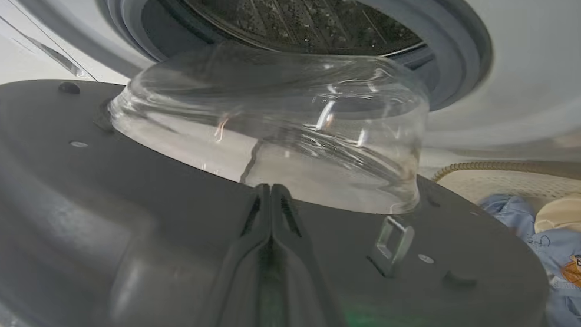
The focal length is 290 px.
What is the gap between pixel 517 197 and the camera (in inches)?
19.25

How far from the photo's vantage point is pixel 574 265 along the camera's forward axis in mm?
382

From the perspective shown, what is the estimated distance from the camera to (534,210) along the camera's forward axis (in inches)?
18.24

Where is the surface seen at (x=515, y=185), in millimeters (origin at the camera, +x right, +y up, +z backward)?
(349, -33, -485)

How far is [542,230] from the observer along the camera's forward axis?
0.440 metres

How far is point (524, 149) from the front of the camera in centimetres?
35.0

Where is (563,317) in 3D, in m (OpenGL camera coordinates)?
(0.346, -0.195, -0.398)

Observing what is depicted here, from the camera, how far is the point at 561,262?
1.306ft

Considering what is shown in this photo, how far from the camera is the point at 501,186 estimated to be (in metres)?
0.503

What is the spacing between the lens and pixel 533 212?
463 millimetres

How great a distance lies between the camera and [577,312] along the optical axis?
15.27 inches
